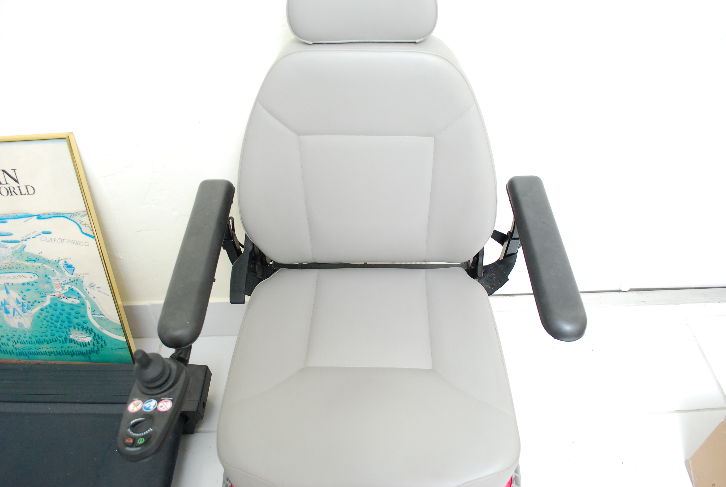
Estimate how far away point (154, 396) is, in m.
0.682
